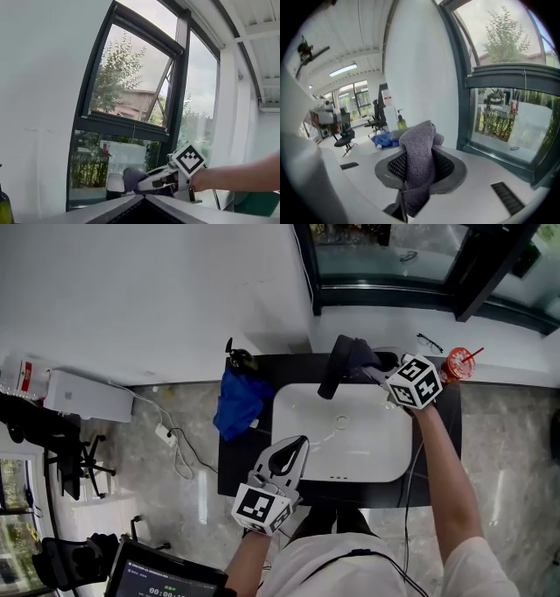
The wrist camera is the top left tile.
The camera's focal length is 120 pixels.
Tell me the distance from the camera to the cloth at pixel (131,177). (Unit: cm) Number only.
28.8
Pixel (142,74) — depth? (Unit: cm) Number only.
99.1
Roughly how far is the cloth at pixel (131,177) from pixel (202,61) in the actual scene? (Unit: cm) Number only.
185.1
Does pixel (188,119) sit beyond the 70 cm mark from the camera?
Yes.
